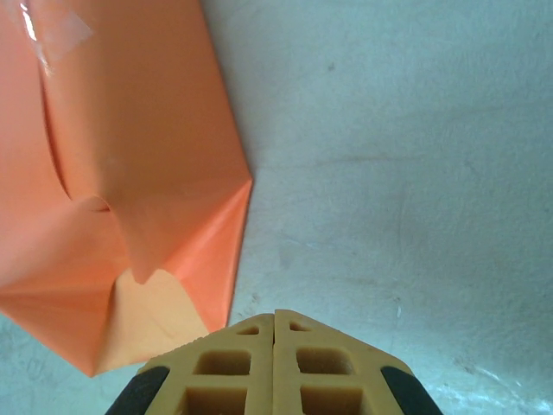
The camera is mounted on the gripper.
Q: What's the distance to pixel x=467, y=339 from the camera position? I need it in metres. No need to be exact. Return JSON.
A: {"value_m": 0.10}
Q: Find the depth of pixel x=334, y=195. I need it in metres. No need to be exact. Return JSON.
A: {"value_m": 0.13}
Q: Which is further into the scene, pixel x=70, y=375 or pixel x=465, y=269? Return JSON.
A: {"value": "pixel x=70, y=375"}
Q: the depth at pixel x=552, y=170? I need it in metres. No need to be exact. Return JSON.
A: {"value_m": 0.09}
